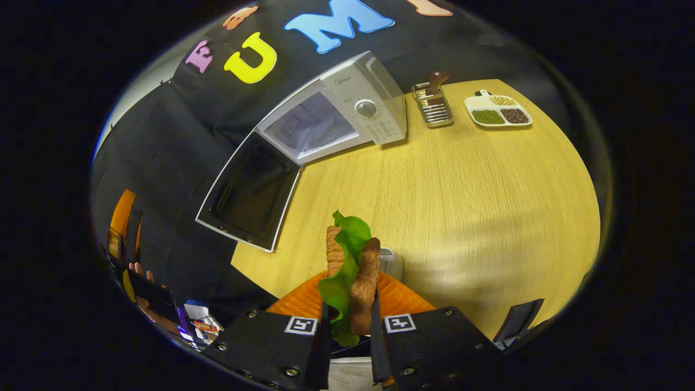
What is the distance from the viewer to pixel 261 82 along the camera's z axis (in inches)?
21.96

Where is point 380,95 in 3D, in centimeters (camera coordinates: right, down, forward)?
(6.0, -22.8, 28.1)

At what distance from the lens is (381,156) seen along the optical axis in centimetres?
40.6

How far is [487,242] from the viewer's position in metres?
0.179

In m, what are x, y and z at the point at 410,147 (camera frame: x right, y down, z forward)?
(0.140, -0.134, 0.365)

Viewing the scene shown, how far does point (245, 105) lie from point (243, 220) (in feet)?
2.390

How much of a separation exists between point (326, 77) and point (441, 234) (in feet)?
1.213

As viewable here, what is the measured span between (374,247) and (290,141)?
0.536 m

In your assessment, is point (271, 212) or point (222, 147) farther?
point (222, 147)

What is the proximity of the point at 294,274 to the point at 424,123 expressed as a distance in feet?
1.742

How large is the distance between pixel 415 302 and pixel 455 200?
0.218 m

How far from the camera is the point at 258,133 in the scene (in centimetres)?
46.3

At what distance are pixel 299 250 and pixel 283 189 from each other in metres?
0.230

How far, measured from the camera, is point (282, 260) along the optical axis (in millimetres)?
397

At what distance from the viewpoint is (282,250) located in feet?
1.383

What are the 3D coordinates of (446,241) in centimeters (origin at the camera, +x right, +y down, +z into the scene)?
(14.2, 7.2, 22.0)

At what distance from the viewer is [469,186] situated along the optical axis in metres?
0.239

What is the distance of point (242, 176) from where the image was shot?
40.3 cm

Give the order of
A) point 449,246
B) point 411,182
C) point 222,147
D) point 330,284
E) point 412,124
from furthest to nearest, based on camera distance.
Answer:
1. point 222,147
2. point 412,124
3. point 411,182
4. point 449,246
5. point 330,284

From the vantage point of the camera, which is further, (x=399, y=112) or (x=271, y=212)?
(x=271, y=212)

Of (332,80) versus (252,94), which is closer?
(332,80)

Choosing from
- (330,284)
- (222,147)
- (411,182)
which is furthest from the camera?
(222,147)

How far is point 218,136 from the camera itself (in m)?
0.795
